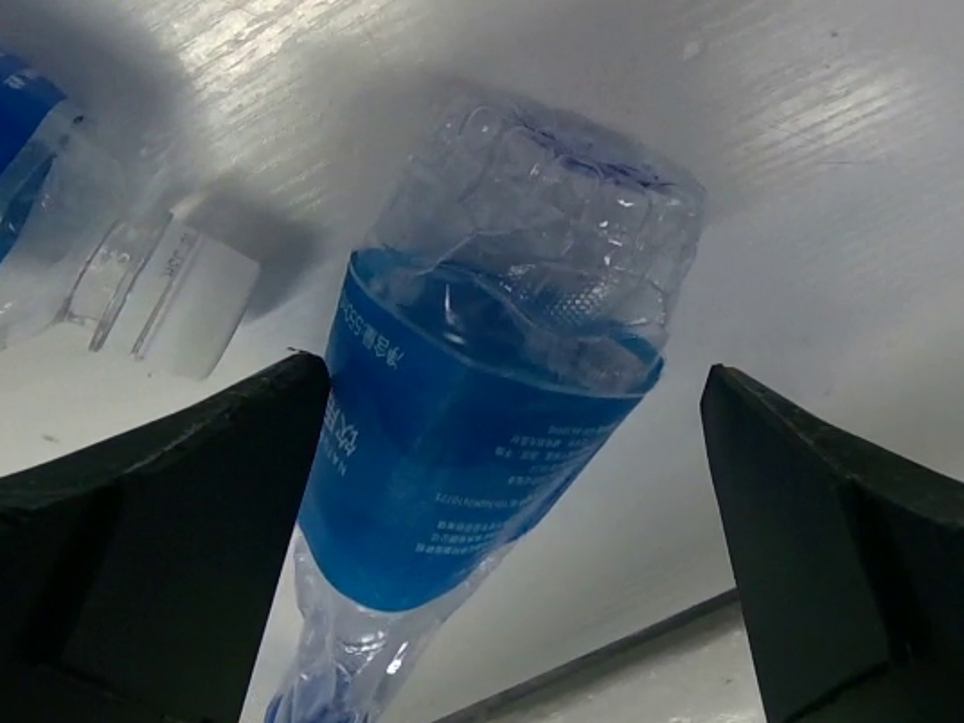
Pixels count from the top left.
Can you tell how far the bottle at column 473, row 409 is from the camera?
13.6 centimeters

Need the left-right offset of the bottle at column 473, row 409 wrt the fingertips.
0.6 centimeters left

